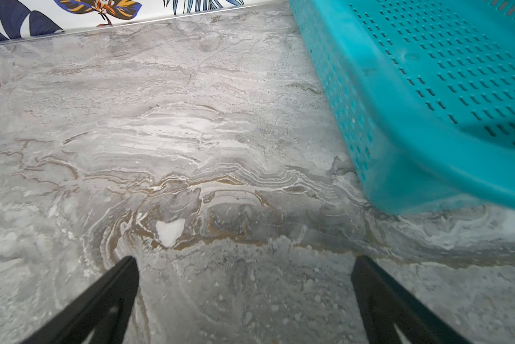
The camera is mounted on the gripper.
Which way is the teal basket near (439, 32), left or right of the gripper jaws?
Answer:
right
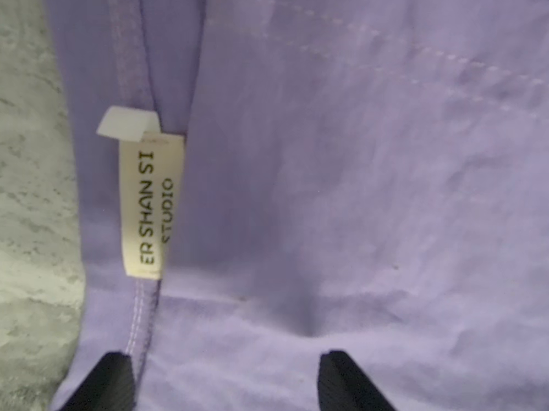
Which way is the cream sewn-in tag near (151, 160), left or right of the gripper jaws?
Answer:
left
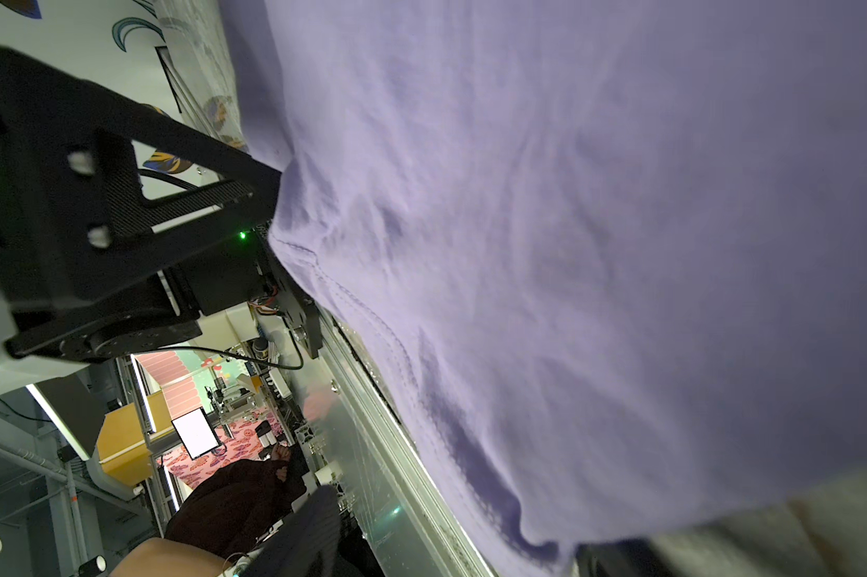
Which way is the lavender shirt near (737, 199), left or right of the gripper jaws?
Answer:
right
